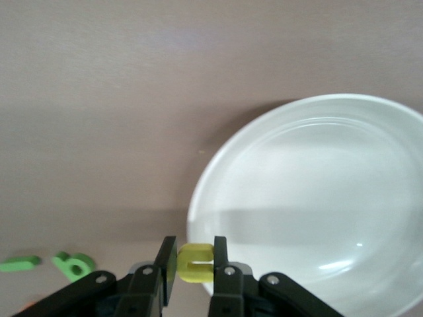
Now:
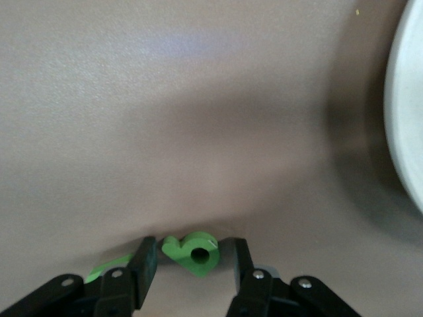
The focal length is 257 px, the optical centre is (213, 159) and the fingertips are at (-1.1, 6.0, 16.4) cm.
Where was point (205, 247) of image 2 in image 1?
[80, 266]
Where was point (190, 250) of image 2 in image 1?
[70, 265]
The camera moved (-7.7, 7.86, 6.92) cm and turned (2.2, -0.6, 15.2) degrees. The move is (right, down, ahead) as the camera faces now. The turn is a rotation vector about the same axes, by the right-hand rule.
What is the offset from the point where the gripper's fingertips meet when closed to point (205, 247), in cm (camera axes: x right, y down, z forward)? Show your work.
In image 1: (80, 266)
Lens distortion: small
With the camera's turn undone = (80, 266) rotated by (-2.2, 0.6, -15.2) degrees = (115, 309)
Disparity in x = 115 - 205 = -90 px
Pixels from centre = 115 - 213 = -98 px
Depth = (focal length * move right - pixels from centre * move ahead) / disparity = (257 * (-7.7) - (-98) * 6.92) / (-90) = (-1978.9 - (-678.16)) / (-90) = -1300.74 / (-90) = 14.5 cm
Right of the camera = (x - centre x) * depth / focal length = (205 - 213) * 14.5 / 257 = -0.5 cm
Down from the camera = (y - centre y) * depth / focal length = (247 - 159) * 14.5 / 257 = 5.0 cm
From the fingertips = (right, down, depth) - fingertips = (-0.5, 5.0, 14.5) - (-1.1, 6.0, 16.4) = (0.6, -1.0, -1.9) cm
Between the fingers? maybe
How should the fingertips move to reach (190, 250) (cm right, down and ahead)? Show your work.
In image 1: (70, 265)
Lens distortion: small
With the camera's turn undone = (70, 265) rotated by (-2.2, 0.6, -15.2) degrees = (105, 310)
Disparity in x = 105 - 190 = -85 px
Pixels from centre = 105 - 213 = -108 px
Depth = (focal length * move right - pixels from centre * move ahead) / disparity = (257 * (-7.7) - (-108) * 6.92) / (-85) = (-1978.9 - (-747.36)) / (-85) = -1231.54 / (-85) = 14.5 cm
Right of the camera = (x - centre x) * depth / focal length = (190 - 213) * 14.5 / 257 = -1.3 cm
Down from the camera = (y - centre y) * depth / focal length = (250 - 159) * 14.5 / 257 = 5.1 cm
From the fingertips = (right, down, depth) - fingertips = (-1.3, 5.1, 14.5) - (-1.1, 6.0, 16.4) = (-0.2, -0.9, -1.9) cm
Between the fingers? maybe
